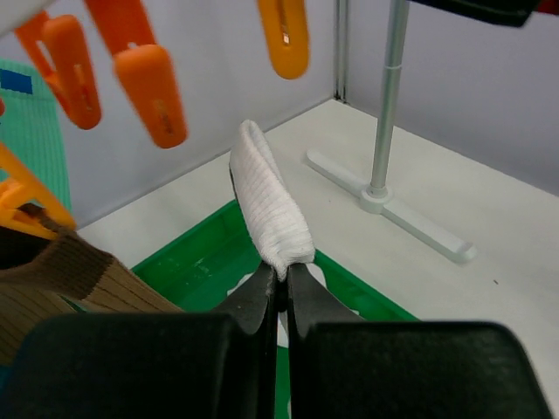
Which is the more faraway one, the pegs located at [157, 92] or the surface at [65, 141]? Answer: surface at [65, 141]
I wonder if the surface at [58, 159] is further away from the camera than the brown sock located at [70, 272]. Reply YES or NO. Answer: YES
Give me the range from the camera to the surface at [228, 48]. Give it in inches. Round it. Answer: 27
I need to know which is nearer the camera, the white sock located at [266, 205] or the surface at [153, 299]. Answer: white sock located at [266, 205]
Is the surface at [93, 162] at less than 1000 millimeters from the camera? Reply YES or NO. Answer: YES
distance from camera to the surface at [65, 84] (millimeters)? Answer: 145
